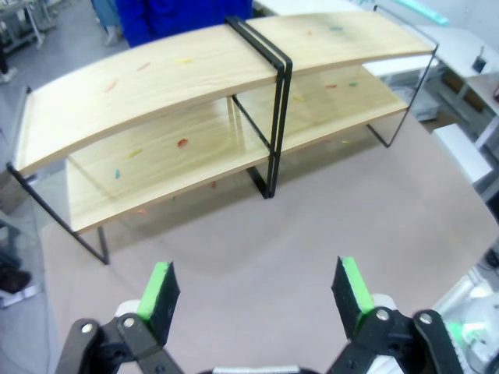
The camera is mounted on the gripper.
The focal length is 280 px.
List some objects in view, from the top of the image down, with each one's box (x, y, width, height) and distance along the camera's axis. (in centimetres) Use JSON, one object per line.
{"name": "white table", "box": [420, 26, 79, 96], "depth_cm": 125.1}
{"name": "white table", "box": [42, 118, 455, 255], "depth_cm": 57.2}

